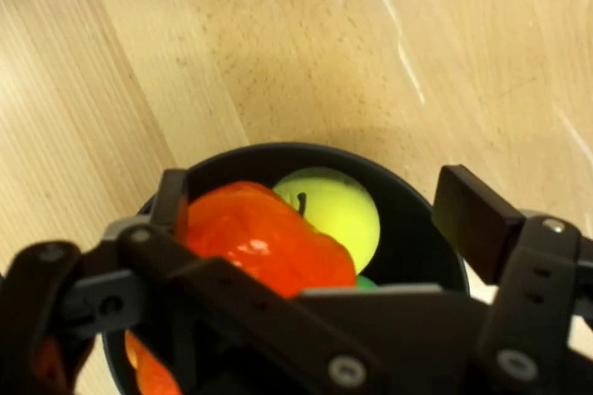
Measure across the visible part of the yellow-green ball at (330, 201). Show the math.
Actual size ≈ 6.0 cm
Opposite edges: (299, 170), (376, 246)
Apparent size = √((376 - 299)² + (246 - 170)²) = 108 px
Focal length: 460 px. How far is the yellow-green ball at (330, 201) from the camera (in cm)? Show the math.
Distance from the camera = focal length × actual size / apparent size = 460 × 6.0 / 108 = 25.6 cm
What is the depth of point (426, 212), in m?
0.237
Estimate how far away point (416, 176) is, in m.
0.273
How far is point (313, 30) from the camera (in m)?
0.263
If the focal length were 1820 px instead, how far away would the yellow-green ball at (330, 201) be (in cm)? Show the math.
Distance from the camera = focal length × actual size / apparent size = 1820 × 6.0 / 108 = 101.1 cm
